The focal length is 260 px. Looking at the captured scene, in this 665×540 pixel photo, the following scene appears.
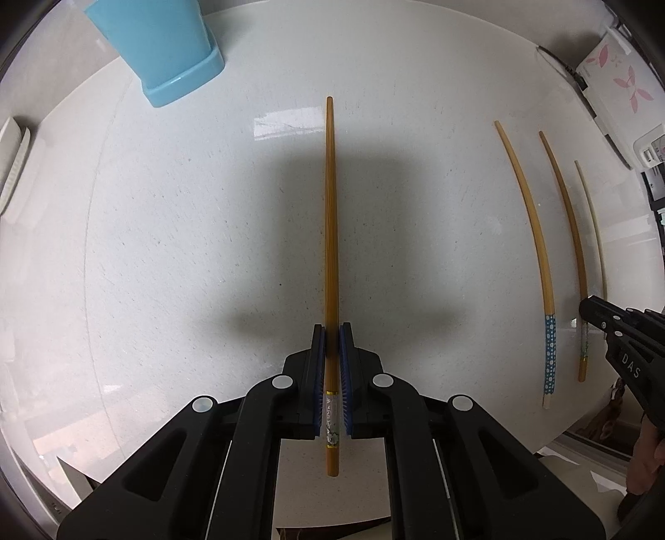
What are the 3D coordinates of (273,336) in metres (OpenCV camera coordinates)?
(-0.031, 0.035, 0.136)

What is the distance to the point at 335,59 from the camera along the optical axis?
0.161 meters

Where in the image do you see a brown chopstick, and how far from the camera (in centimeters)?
[331, 233], 13.9 centimeters

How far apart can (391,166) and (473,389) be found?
154mm

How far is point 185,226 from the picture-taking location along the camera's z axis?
0.465 ft

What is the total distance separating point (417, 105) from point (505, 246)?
4.86 inches

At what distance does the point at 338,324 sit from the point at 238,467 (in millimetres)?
92

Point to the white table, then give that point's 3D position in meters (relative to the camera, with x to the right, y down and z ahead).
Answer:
(166, 249), at (-0.104, -0.015, 0.140)

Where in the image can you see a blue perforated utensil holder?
[166,50]

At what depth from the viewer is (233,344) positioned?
13.5 cm

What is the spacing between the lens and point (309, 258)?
0.141 meters

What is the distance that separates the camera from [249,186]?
0.145m

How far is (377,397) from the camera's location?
75 millimetres

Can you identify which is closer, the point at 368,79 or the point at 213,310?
the point at 213,310

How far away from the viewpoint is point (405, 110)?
0.511 feet

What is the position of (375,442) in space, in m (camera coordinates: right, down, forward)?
(0.028, 0.103, 0.129)

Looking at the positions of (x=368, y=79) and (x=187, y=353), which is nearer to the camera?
(x=187, y=353)

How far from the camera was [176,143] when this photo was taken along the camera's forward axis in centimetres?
14.9

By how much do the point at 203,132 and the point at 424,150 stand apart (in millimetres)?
159

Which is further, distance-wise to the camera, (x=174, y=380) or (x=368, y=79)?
(x=368, y=79)
